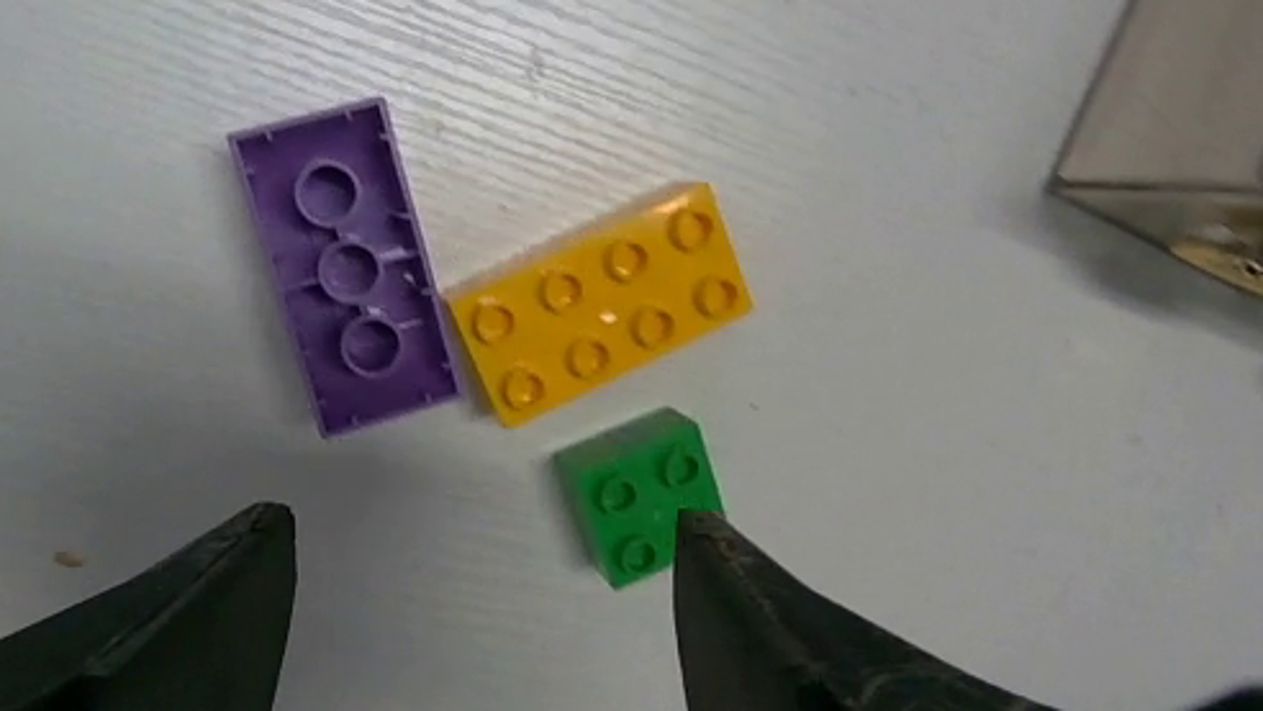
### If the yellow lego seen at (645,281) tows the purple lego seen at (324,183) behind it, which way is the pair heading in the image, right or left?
Right.

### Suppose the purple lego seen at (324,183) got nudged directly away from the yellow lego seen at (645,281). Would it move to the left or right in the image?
Left.

